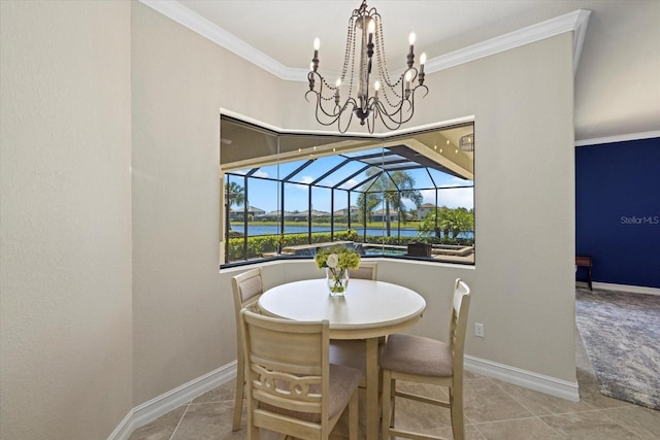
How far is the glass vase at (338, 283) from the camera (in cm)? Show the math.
Edge pixels: (337, 268), (337, 296)
Actual span ≈ 18.6 cm
Apparent span = 296 - 268 = 28 px
Focal length ≈ 310 px
Distance = focal length × actual span / apparent span = 310 × 18.6 / 28 = 205.9 cm
